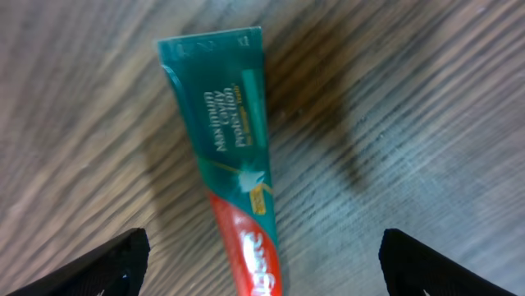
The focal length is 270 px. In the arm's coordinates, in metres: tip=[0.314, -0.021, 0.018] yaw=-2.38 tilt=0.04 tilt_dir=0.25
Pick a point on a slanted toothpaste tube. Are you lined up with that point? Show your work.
Slanted toothpaste tube: at (212, 62)
Spot straight below the gripper: (260, 232)
Gap right in the picture ≈ -0.016 m
Gap up in the picture ≈ 0.061 m
Picture right, in the arm's axes = (cos(yaw), sin(yaw)) = (cos(-2.38), sin(-2.38)) = (-0.724, -0.690)
Picture up, in the arm's axes = (-sin(yaw), cos(yaw)) = (0.690, -0.724)
Move = gap right × picture right + gap up × picture up = -0.016 × (-0.724, -0.690) + 0.061 × (0.690, -0.724) = (0.054, -0.033) m
Target = tip + move = (0.314, -0.021) + (0.054, -0.033) = (0.368, -0.054) m
Distance to move = √(0.054² + (-0.033)²) = 0.063 m
Lined up (within 0.02 m)? 0.063 ≥ 0.02, so no
